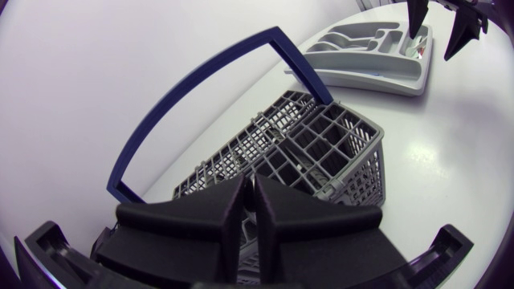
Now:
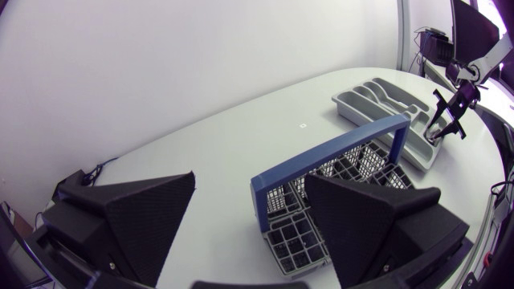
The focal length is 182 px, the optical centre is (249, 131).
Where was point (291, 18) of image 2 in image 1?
[225, 19]
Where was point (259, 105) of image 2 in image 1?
[230, 113]
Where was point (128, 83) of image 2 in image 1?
[113, 141]
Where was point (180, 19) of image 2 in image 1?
[129, 72]
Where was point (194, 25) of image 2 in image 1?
[142, 71]
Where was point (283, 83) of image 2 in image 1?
[249, 83]
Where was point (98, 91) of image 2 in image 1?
[94, 157]
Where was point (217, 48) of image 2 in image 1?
[170, 80]
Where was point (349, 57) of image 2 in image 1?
[309, 25]
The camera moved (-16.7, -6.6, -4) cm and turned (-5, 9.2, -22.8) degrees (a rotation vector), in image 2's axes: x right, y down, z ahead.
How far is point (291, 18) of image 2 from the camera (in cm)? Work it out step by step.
Match in image 1: (225, 19)
Lens distortion: too large to triangulate
Depth by eye: about 61.6 cm
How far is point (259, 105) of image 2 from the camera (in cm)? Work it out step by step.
Match in image 1: (230, 113)
Lens distortion: small
Corrected for the turn = (230, 113) rotated by (5, -9.2, 22.8) degrees = (212, 84)
Parallax in x = 212 - 259 = -47 px
Pixels from centre = 212 - 249 = -37 px
Depth = (focal length * move right - pixels from centre * move ahead) / parallax = (182 * (-16.7) - (-37) * (-4)) / (-47) = (-3039.4 - 148) / (-47) = -3187.4 / (-47) = 67.8 cm
